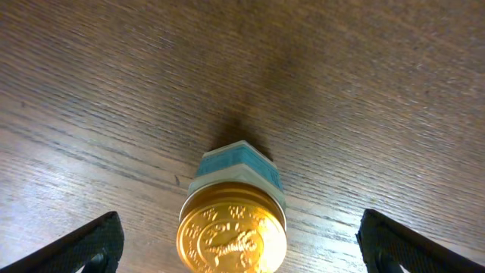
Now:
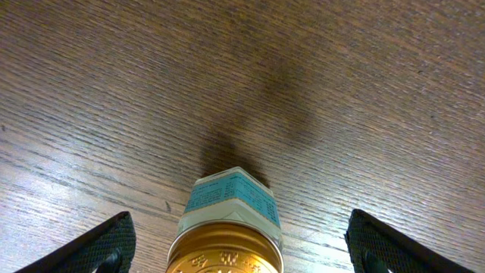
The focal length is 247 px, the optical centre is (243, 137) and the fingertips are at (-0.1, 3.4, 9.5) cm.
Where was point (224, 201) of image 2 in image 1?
[231, 166]
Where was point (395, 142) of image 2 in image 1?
[392, 117]
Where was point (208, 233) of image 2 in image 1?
[217, 191]
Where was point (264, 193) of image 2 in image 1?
[268, 164]
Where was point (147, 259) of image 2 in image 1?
[157, 232]
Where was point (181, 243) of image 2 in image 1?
[192, 201]
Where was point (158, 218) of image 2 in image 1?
[168, 191]
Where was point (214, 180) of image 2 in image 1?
[221, 152]
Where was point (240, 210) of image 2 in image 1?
[246, 173]
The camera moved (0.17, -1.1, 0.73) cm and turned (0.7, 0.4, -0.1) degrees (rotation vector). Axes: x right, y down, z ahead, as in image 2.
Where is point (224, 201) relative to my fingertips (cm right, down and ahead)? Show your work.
Same point in image 1: (231, 166)
Lens distortion: small
With the camera's turn undone = (231, 166) rotated by (-0.7, -0.4, 0.1) degrees = (229, 169)
Shift in y = 169 − 201 = -32 px
Pixels from centre = 169 − 137 = 32 px
Depth = (focal length × move down − pixels from centre × move ahead) / shift = (247 × (-1.1) − 32 × 0.73) / (-32) = (-271.7 − 23.36) / (-32) = -295.06 / (-32) = 9.2 cm
Right of the camera = (x − centre x) × depth / focal length = (224 − 243) × 9.2 / 247 = -0.7 cm
Down from the camera = (y − centre y) × depth / focal length = (201 − 137) × 9.2 / 247 = 2.4 cm
Offset = (right, down, depth) − fingertips = (-0.7, 2.4, 9.2) − (-0.1, 3.4, 9.5) = (-0.6, -1.0, -0.3) cm
Between the fingers? yes
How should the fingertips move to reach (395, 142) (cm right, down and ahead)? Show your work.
Same point in image 1: (392, 117)
Lens distortion: small
With the camera's turn undone = (392, 117) rotated by (-0.7, -0.4, 0.1) degrees = (390, 120)
Shift in y = 120 − 142 = -22 px
Pixels from centre = 120 − 137 = -17 px
Depth = (focal length × move down − pixels from centre × move ahead) / shift = (247 × (-1.1) − (-17) × 0.73) / (-22) = (-271.7 − (-12.41)) / (-22) = -259.29 / (-22) = 11.8 cm
Right of the camera ≈ 7.4 cm
Down from the camera ≈ 0.3 cm
Offset = (right, down, depth) − fingertips = (7.4, 0.3, 11.8) − (-0.1, 3.4, 9.5) = (7.5, -3.1, 2.3) cm
Between the fingers? no
